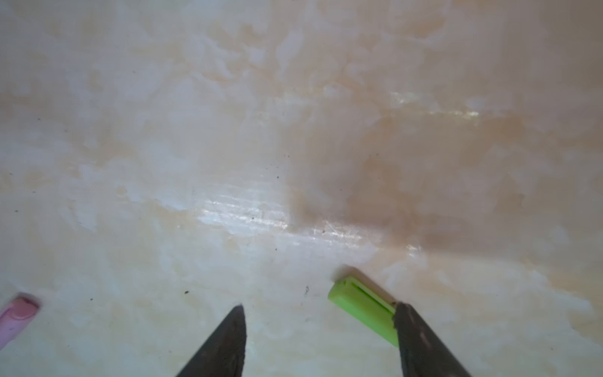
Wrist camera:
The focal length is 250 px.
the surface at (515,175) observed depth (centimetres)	9.3
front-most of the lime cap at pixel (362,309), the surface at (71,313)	lime cap at pixel (362,309)
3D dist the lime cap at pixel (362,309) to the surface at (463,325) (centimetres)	5.2
